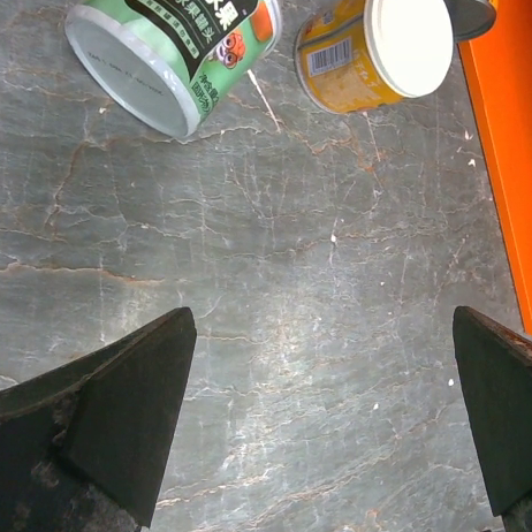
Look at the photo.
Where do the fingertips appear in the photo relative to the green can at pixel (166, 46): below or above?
below
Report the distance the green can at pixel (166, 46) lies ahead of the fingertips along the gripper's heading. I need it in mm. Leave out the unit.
91
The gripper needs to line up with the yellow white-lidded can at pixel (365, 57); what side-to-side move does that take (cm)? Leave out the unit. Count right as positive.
2.4
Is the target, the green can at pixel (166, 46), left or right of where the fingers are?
left
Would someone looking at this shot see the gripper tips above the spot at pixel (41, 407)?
yes
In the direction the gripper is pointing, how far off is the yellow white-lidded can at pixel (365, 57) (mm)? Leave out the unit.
155
